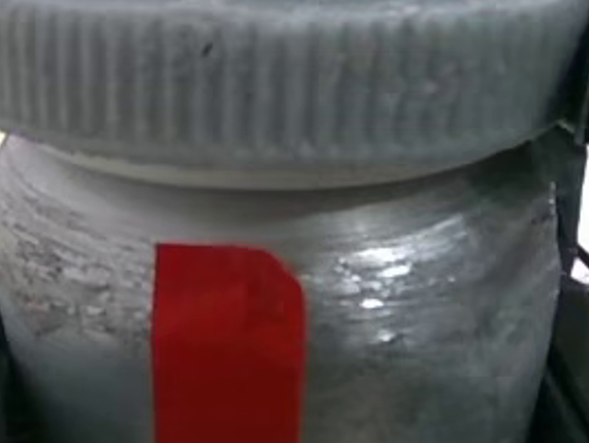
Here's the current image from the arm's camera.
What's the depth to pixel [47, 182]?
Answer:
About 0.063 metres.
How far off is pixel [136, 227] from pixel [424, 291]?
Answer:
Roughly 0.020 metres.
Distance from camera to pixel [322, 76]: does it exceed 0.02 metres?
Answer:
yep
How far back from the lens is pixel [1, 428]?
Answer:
0.066 metres or so.
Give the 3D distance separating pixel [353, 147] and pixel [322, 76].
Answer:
Just about 0.005 metres.
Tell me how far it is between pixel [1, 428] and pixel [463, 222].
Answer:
It's about 0.038 metres.
